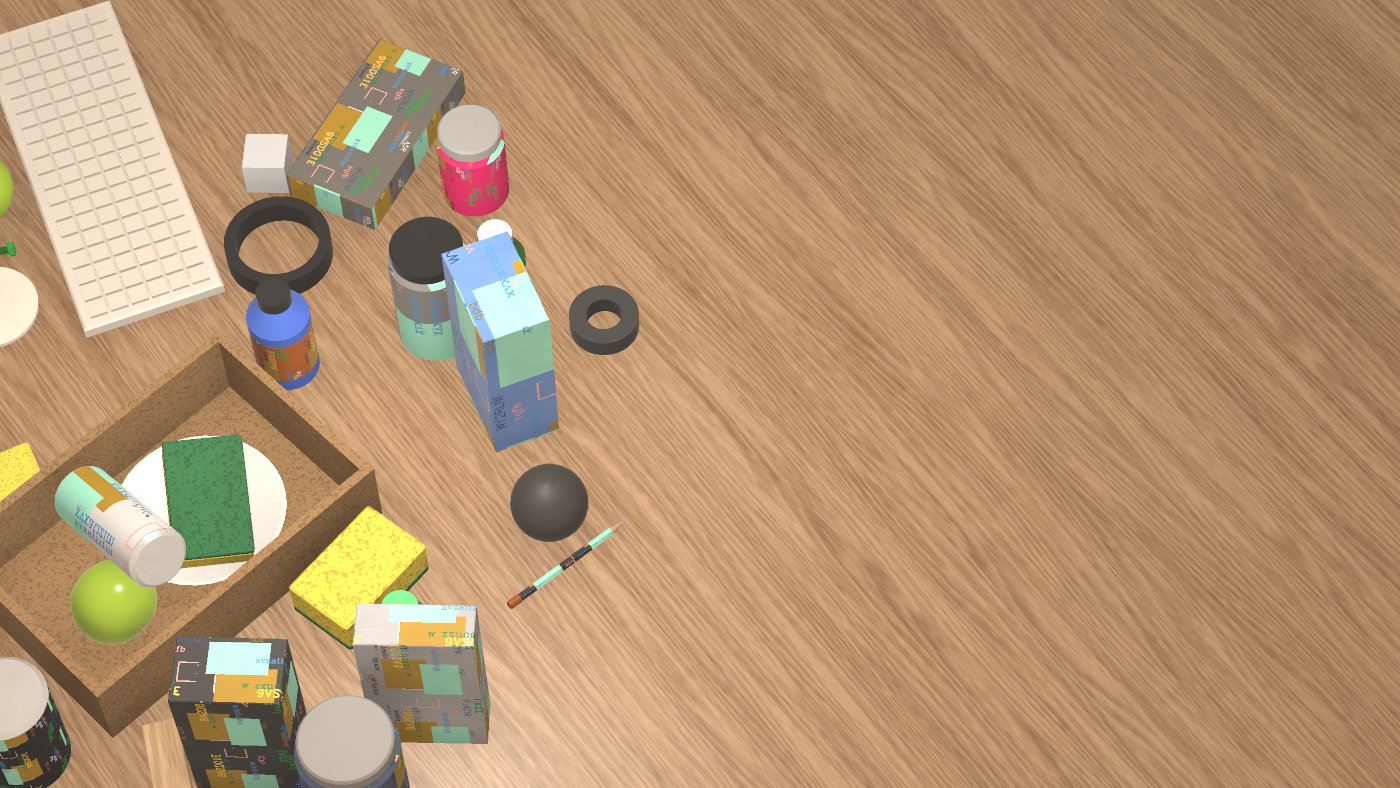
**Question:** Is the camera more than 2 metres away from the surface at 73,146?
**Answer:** Yes

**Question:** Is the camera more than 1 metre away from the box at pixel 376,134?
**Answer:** Yes

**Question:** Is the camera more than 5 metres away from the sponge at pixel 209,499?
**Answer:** No

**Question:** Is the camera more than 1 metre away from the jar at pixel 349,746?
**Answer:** Yes

